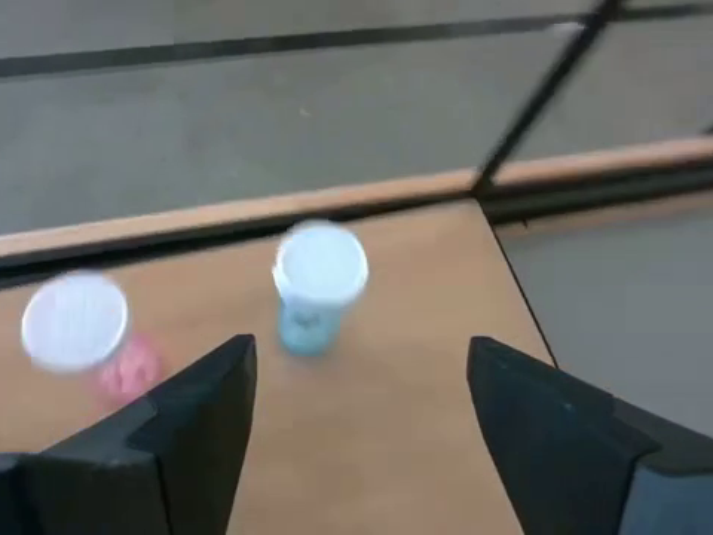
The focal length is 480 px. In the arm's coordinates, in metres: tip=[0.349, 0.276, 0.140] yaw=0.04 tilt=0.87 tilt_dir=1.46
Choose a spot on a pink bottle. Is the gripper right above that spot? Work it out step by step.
Pink bottle: pixel (85, 335)
Where the gripper would land: (312, 427)
Offset right in the picture ~ -0.068 m
Offset up in the picture ~ 0.009 m
Picture right, in the arm's axes = (cos(yaw), sin(yaw)) = (cos(0.04), sin(0.04)) = (0.999, 0.040)
Picture up, in the arm's axes = (-sin(yaw), cos(yaw)) = (-0.040, 0.999)
Move = offset right * picture right + offset up * picture up = -0.068 * (0.999, 0.040) + 0.009 * (-0.040, 0.999) = (-0.068, 0.006) m
Goal = tip + move = (0.349, 0.276) + (-0.068, 0.006) = (0.281, 0.282) m
Distance to move = sqrt((-0.068)**2 + 0.006**2) = 0.068 m
Lined up (within 0.02 m)? 0.068 >= 0.02, so no
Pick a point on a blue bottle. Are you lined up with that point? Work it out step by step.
Blue bottle: pixel (317, 290)
Where the gripper would land: (312, 427)
Offset right in the picture ~ -0.009 m
Offset up in the picture ~ 0.025 m
Picture right, in the arm's axes = (cos(yaw), sin(yaw)) = (cos(0.04), sin(0.04)) = (0.999, 0.040)
Picture up, in the arm's axes = (-sin(yaw), cos(yaw)) = (-0.040, 0.999)
Move = offset right * picture right + offset up * picture up = -0.009 * (0.999, 0.040) + 0.025 * (-0.040, 0.999) = (-0.010, 0.025) m
Goal = tip + move = (0.349, 0.276) + (-0.010, 0.025) = (0.339, 0.301) m
Distance to move = sqrt((-0.010)**2 + 0.025**2) = 0.027 m
Lined up (within 0.02 m)? 0.027 >= 0.02, so no
